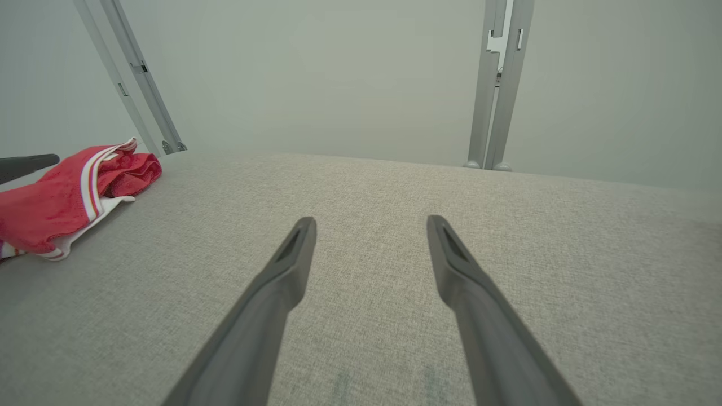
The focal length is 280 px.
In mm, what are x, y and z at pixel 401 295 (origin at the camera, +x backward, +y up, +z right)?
(-193, -65, 29)

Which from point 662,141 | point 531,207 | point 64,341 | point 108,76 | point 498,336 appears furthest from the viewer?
point 108,76

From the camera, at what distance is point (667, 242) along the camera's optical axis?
0.21 metres

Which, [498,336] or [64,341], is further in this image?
[64,341]

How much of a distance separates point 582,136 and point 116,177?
0.77 metres

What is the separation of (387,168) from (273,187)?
15.1 cm

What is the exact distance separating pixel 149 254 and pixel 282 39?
582 mm

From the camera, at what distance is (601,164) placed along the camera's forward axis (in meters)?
0.54

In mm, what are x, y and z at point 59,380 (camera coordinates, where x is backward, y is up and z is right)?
(-172, -120, -202)

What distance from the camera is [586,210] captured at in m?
0.26

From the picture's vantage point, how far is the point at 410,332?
0.17 m

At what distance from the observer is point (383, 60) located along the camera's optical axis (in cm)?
59.1

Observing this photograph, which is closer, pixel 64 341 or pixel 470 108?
pixel 64 341

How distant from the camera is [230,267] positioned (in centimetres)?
23.4

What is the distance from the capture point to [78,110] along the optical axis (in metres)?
0.67

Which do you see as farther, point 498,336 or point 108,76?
point 108,76

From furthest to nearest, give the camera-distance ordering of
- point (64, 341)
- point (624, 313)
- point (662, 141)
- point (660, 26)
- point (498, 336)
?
1. point (662, 141)
2. point (660, 26)
3. point (64, 341)
4. point (624, 313)
5. point (498, 336)

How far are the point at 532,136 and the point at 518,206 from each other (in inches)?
15.07

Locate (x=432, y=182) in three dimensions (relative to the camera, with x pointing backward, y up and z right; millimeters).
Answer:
(-329, 23, 86)

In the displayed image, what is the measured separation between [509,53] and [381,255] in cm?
49.8

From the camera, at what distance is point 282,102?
0.74m

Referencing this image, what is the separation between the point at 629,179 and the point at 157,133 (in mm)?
1248

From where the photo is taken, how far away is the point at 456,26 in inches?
20.15
